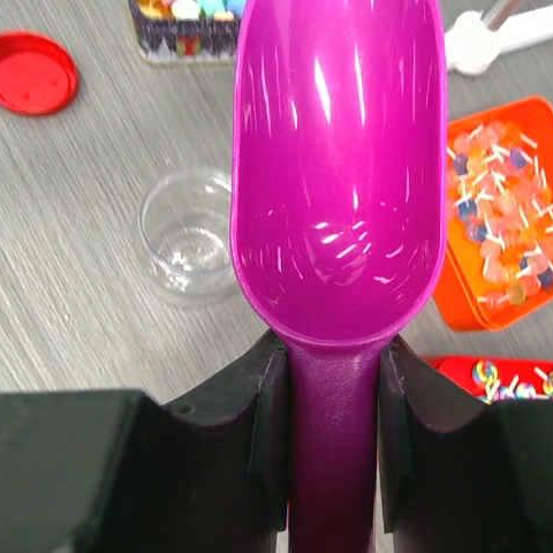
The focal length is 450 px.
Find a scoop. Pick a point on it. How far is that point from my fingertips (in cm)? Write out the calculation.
Where the fingertips would meet: at (336, 330), depth ~ 14.9 cm
Scoop: at (339, 233), depth ~ 13.4 cm
Forward = object depth - fingertip depth = 13.4 - 14.9 = -1.5 cm
Right of the fingertips ~ 0.1 cm
Down from the fingertips ~ -3.1 cm
Straight-line distance = sqrt(forward**2 + right**2 + down**2) = sqrt((-1.5)**2 + 0.1**2 + (-3.1)**2) = 3.4 cm
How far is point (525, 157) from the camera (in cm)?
48.6
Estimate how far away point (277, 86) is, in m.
0.125
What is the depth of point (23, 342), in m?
0.313
